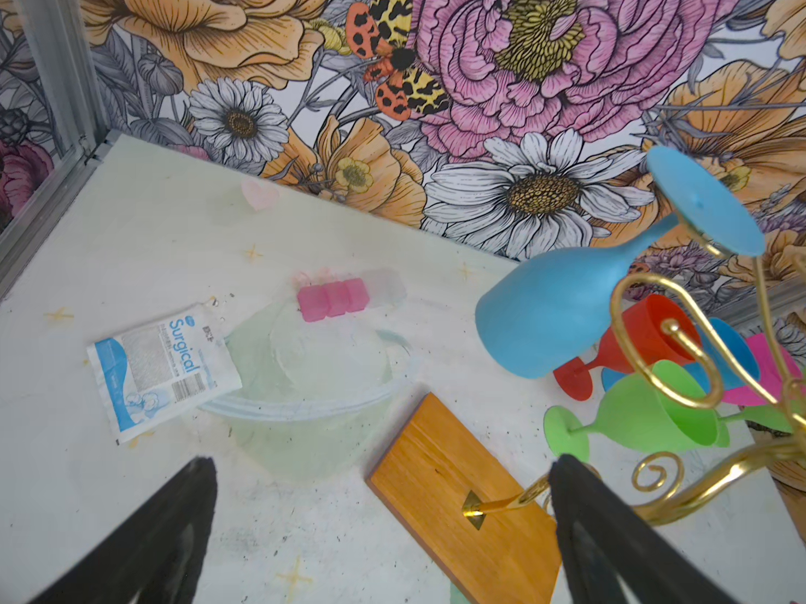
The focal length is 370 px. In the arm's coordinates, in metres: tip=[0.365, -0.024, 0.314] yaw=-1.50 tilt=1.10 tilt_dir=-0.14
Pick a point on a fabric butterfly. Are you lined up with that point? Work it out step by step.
Fabric butterfly: at (410, 93)
Spot straight below the gripper: (259, 519)
Offset right in the picture ≈ 0.088 m
Offset up in the picture ≈ 0.417 m
Picture right, in the arm's axes = (cos(yaw), sin(yaw)) = (cos(-1.50), sin(-1.50)) = (0.071, -0.997)
Picture up, in the arm's axes = (-sin(yaw), cos(yaw)) = (0.997, 0.071)
Move = offset right × picture right + offset up × picture up = 0.088 × (0.071, -0.997) + 0.417 × (0.997, 0.071) = (0.422, -0.058) m
Goal = tip + move = (0.365, -0.024) + (0.422, -0.058) = (0.787, -0.082) m
Length of the move = √(0.422² + (-0.058)²) = 0.426 m
Lined up (within 0.02 m)? 0.426 ≥ 0.02, so no
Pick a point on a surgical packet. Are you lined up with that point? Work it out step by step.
Surgical packet: at (162, 367)
Spot straight below the gripper: (259, 519)
Offset right in the picture ≈ -0.114 m
Offset up in the picture ≈ 0.118 m
Picture right, in the arm's axes = (cos(yaw), sin(yaw)) = (cos(-1.50), sin(-1.50)) = (0.071, -0.997)
Picture up, in the arm's axes = (-sin(yaw), cos(yaw)) = (0.997, 0.071)
Move = offset right × picture right + offset up × picture up = -0.114 × (0.071, -0.997) + 0.118 × (0.997, 0.071) = (0.110, 0.122) m
Goal = tip + move = (0.365, -0.024) + (0.110, 0.122) = (0.475, 0.098) m
Length of the move = √(0.110² + 0.122²) = 0.164 m
Lined up (within 0.02 m)? 0.164 ≥ 0.02, so no
